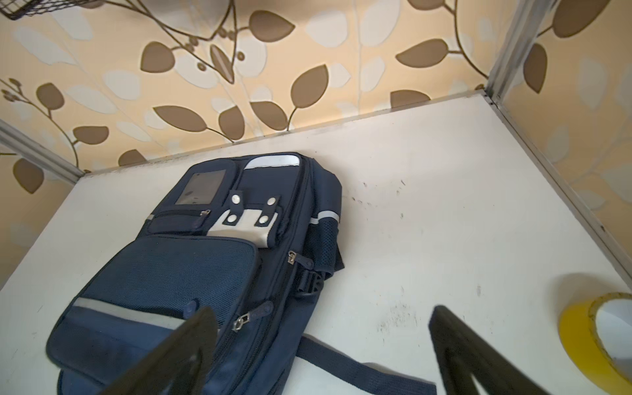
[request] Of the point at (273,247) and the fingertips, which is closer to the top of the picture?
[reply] The point at (273,247) is nearer the top of the picture than the fingertips.
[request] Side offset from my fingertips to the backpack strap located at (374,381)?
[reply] It comes to 2.7 in right.
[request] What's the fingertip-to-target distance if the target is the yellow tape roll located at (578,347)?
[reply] Close to 13.4 in.
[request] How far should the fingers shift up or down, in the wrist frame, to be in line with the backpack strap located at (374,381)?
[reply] About 9.0 in down.
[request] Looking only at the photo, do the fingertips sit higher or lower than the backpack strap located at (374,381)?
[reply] The fingertips are higher in the photo.
